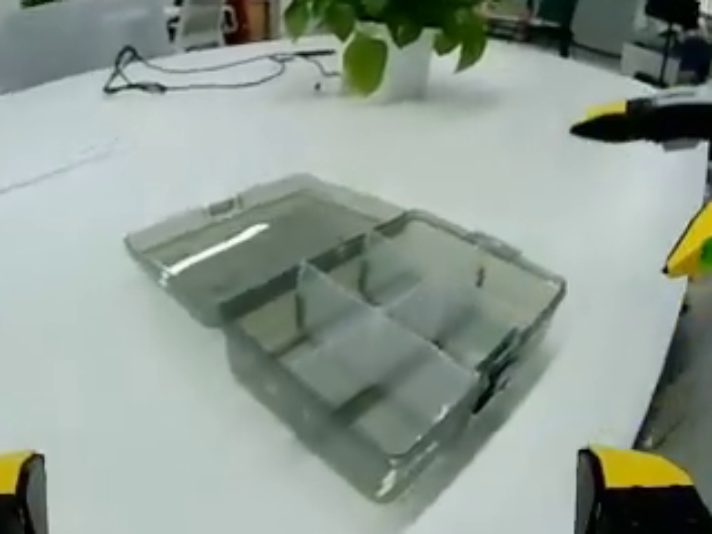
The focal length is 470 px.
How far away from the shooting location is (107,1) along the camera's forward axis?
3.076 feet

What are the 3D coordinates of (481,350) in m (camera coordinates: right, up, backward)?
(0.074, -0.049, -0.266)

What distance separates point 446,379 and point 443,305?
0.108m

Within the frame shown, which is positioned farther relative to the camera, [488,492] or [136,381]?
[136,381]

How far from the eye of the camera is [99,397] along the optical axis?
0.702ft

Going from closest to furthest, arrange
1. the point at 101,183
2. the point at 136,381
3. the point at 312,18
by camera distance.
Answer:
the point at 136,381 < the point at 101,183 < the point at 312,18

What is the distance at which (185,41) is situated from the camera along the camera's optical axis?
2.500 m

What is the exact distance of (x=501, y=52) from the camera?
4.598 ft

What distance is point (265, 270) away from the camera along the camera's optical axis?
0.902 ft

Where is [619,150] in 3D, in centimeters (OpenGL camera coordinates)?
(41.3, 17.5, -63.1)

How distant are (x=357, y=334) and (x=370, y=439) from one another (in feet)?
0.246

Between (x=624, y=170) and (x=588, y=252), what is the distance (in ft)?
0.913

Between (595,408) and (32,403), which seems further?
(595,408)

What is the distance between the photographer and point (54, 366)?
0.741ft

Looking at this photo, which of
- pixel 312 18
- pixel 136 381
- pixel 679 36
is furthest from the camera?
pixel 679 36

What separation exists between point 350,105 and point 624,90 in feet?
3.161

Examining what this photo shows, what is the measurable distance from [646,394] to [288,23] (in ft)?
2.142

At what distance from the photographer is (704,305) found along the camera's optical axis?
0.960 ft

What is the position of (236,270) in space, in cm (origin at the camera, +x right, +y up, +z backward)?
(-7.1, -0.2, -27.4)

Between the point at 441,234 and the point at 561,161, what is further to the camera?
the point at 561,161

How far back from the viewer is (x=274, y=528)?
0.171m

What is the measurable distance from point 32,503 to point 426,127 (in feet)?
1.995

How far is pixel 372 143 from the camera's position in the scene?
54.4 centimetres
